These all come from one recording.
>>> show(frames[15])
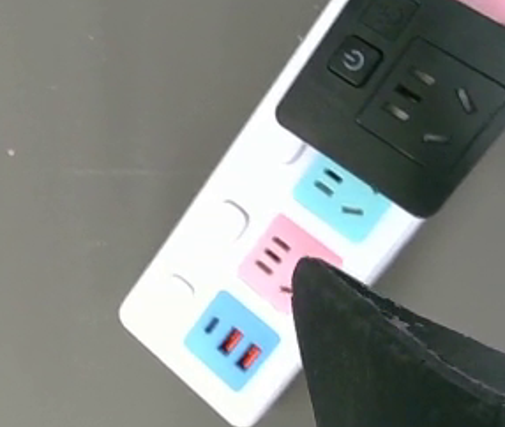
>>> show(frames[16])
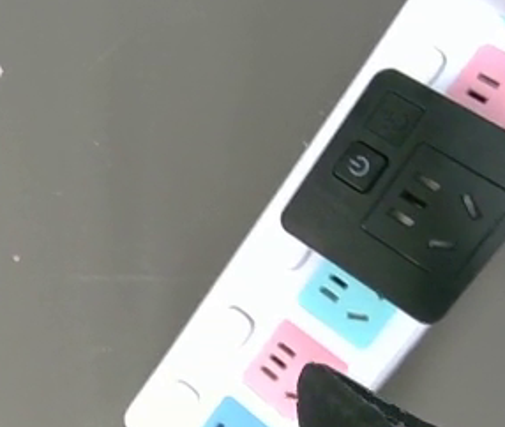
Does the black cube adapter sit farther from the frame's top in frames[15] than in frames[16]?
No.
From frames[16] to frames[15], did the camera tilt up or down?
Down.
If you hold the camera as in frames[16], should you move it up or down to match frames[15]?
Down.
